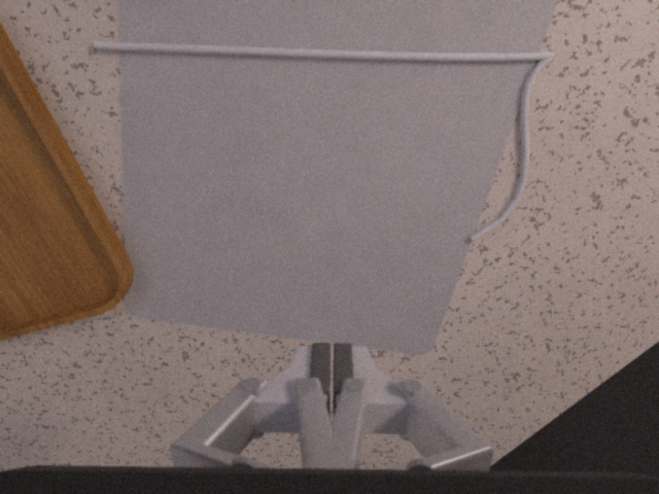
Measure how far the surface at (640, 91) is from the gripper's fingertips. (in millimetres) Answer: 285 mm
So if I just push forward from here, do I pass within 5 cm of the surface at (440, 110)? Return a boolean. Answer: False
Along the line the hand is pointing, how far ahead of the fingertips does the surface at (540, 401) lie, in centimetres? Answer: 18.9 cm
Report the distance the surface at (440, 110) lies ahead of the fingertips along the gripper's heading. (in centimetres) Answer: 18.6 cm
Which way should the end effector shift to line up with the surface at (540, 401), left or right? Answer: Right
